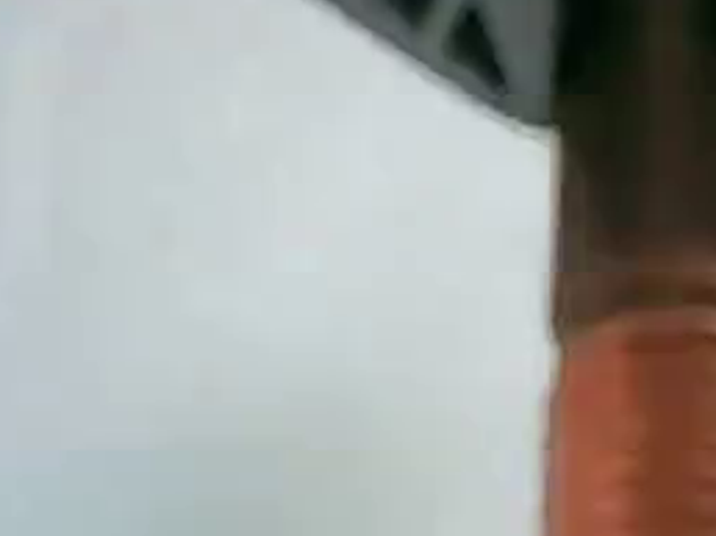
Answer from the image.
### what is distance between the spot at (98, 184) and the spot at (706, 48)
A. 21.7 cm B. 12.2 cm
B.

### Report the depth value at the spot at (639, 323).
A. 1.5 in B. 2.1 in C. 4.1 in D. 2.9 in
D.

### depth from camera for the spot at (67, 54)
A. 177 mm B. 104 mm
A.

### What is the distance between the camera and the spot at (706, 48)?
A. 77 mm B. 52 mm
A.

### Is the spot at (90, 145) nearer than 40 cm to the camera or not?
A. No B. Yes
B.

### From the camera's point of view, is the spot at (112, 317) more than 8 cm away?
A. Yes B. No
A.

